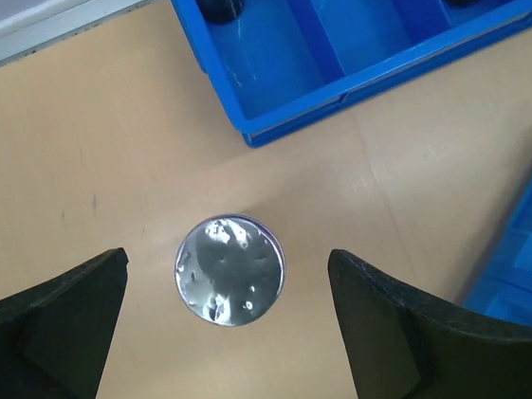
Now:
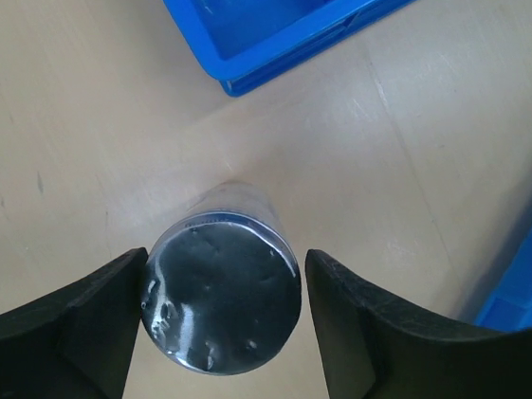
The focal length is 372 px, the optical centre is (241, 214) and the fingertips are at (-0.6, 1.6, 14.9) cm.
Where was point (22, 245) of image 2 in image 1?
[73, 250]
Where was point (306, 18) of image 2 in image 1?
[311, 93]
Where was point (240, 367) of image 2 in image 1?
[239, 320]
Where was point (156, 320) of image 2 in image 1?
[186, 281]
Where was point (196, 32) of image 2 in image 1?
[229, 100]
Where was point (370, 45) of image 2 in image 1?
[359, 118]
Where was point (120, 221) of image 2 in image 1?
[153, 238]
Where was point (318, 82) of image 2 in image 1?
[317, 142]
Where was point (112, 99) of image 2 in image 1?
[159, 142]
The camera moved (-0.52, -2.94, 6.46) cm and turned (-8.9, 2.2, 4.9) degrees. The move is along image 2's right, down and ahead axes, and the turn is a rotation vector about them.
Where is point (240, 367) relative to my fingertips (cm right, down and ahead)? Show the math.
In image 1: (239, 320)
Lens distortion: small
Corrected for the turn = (239, 320) rotated by (8.9, -2.2, -4.9) degrees = (231, 260)
Parallax in y = 260 - 367 = -107 px
Pixels from centre = 260 - 214 = 46 px
Depth = (focal length * move down - pixels from centre * move ahead) / parallax = (372 * (-2.94) - 46 * 6.46) / (-107) = (-1093.68 - 297.16) / (-107) = -1390.84 / (-107) = 13.0 cm
Right of the camera = (x - centre x) * depth / focal length = (240 - 241) * 13.0 / 372 = 0.0 cm
Down from the camera = (y - centre y) * depth / focal length = (367 - 214) * 13.0 / 372 = 5.3 cm
From the fingertips = (right, down, depth) - fingertips = (0.0, 5.3, 13.0) - (-0.6, 1.6, 14.9) = (0.6, 3.7, -1.9) cm
Between the fingers? maybe
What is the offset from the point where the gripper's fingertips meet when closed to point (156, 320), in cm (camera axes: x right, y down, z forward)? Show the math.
In image 1: (186, 281)
Lens distortion: small
Corrected for the turn = (186, 281) rotated by (8.9, -2.2, -4.9) degrees = (176, 228)
Parallax in y = 228 - 320 = -92 px
Pixels from centre = 228 - 214 = 14 px
Depth = (focal length * move down - pixels from centre * move ahead) / parallax = (372 * (-2.94) - 14 * 6.46) / (-92) = (-1093.68 - 90.44) / (-92) = -1184.12 / (-92) = 12.9 cm
Right of the camera = (x - centre x) * depth / focal length = (156 - 241) * 12.9 / 372 = -2.9 cm
Down from the camera = (y - centre y) * depth / focal length = (320 - 214) * 12.9 / 372 = 3.7 cm
From the fingertips = (right, down, depth) - fingertips = (-2.9, 3.7, 12.9) - (-0.6, 1.6, 14.9) = (-2.3, 2.1, -2.0) cm
Between the fingers? maybe
